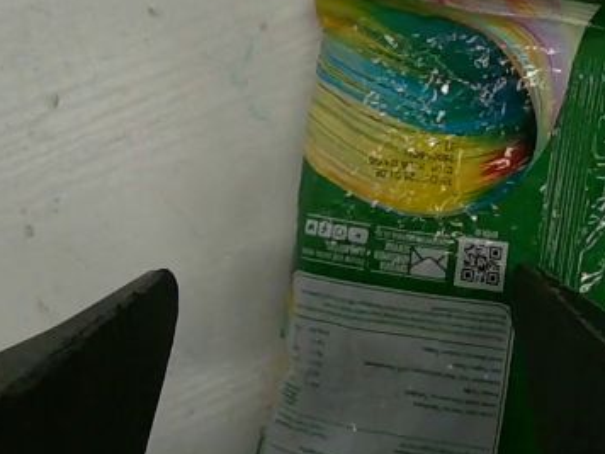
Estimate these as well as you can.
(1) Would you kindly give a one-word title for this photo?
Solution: Packaging
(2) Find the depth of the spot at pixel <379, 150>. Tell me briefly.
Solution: About 6.2 inches.
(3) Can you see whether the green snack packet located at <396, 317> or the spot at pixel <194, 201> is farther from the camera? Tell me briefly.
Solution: the spot at pixel <194, 201>
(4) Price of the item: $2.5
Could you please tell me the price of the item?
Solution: The price of the item is $2.5.
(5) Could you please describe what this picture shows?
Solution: A shiny green packet with a colorful swirl design and printed text lies upside down on a white surface between two dark gripper fingers.
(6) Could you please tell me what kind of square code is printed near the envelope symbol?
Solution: A QR code
